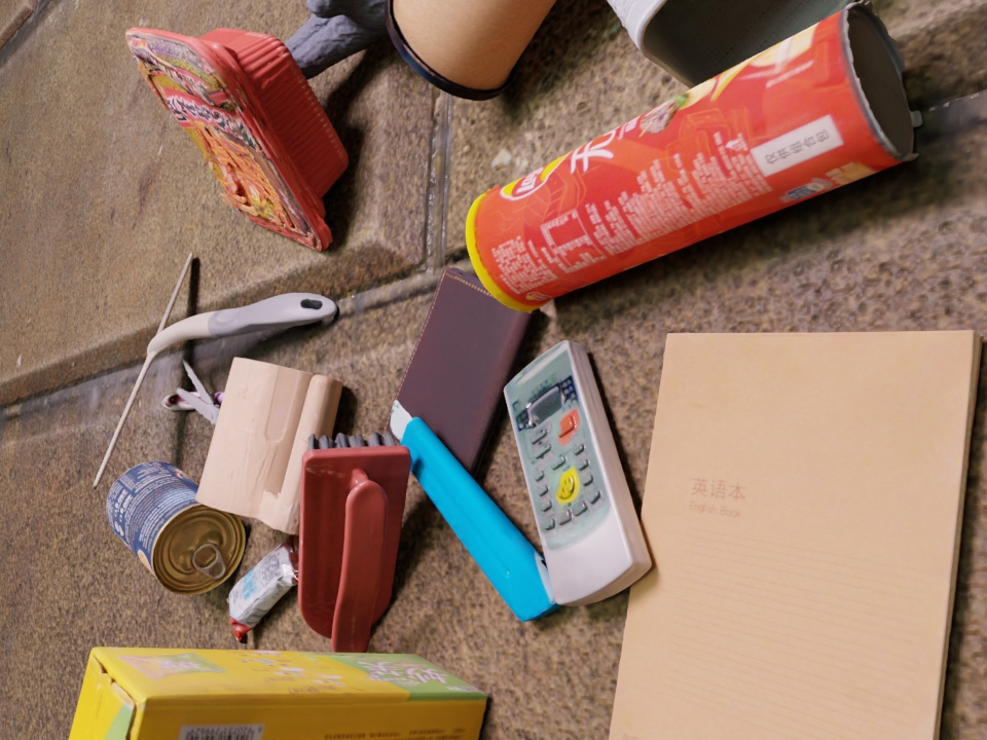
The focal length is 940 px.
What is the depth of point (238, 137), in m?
0.686
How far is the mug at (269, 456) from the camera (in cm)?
64.9
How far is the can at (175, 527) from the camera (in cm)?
76.0
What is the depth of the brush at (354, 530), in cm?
57.0
